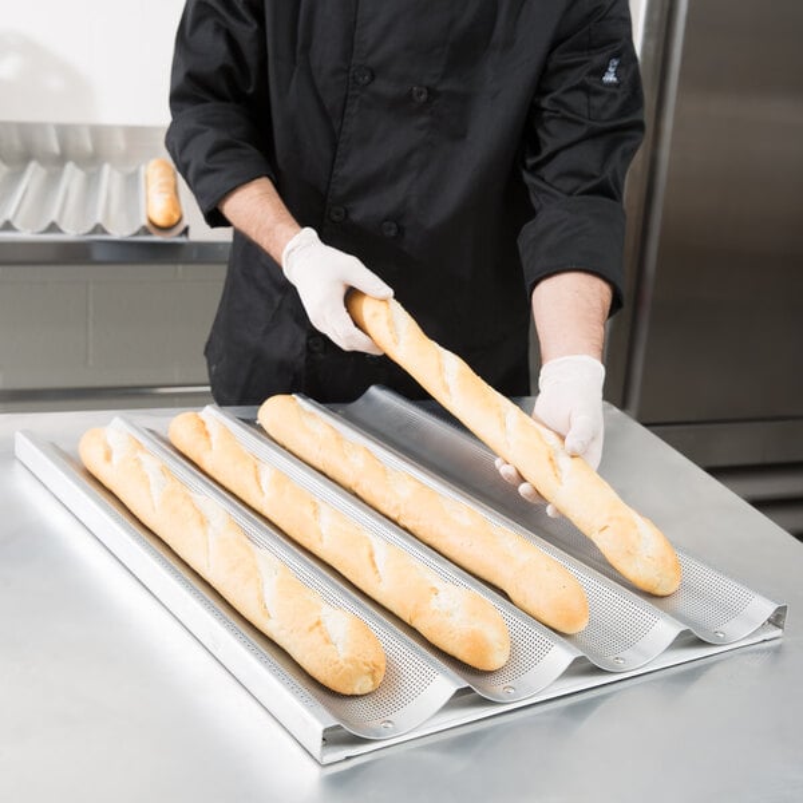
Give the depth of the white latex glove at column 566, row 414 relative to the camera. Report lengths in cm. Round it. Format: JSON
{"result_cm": 195}
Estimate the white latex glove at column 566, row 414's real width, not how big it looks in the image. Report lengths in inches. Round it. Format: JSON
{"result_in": 3}
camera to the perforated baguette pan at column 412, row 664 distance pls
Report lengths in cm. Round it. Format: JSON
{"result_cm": 155}
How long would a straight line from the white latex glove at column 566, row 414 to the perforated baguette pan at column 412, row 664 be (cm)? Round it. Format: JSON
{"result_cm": 50}
